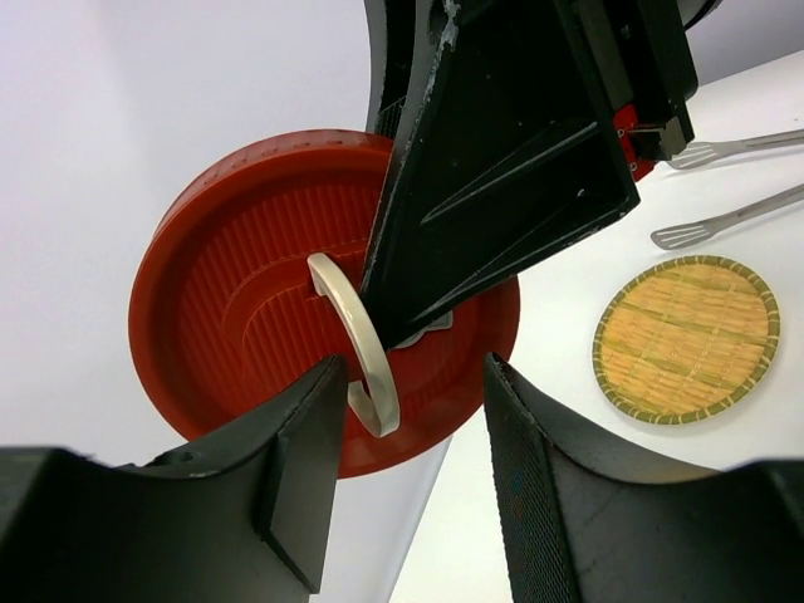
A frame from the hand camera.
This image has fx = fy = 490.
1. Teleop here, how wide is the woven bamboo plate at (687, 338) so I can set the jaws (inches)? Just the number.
6.8
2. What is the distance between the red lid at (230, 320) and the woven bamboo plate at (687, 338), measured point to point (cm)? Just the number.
46.7
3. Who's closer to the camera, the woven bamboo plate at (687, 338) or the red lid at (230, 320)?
red lid
